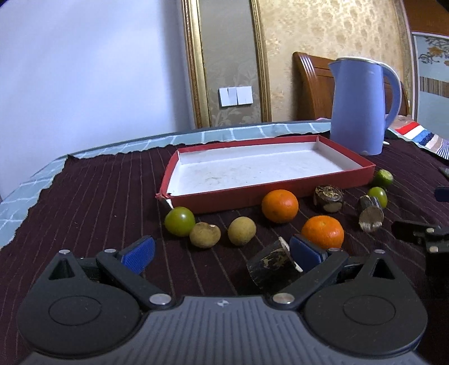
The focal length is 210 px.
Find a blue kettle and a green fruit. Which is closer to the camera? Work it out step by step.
Blue kettle: pixel (359, 123), depth ≈ 39.0 cm
Green fruit: pixel (180, 221), depth ≈ 22.0 cm
Comparison: 22.0 < 39.0
Closer to the camera: green fruit
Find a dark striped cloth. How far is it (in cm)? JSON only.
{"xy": [100, 204], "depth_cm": 31.0}
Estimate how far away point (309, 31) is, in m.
0.984
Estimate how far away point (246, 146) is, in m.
0.422
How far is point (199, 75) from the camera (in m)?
0.833
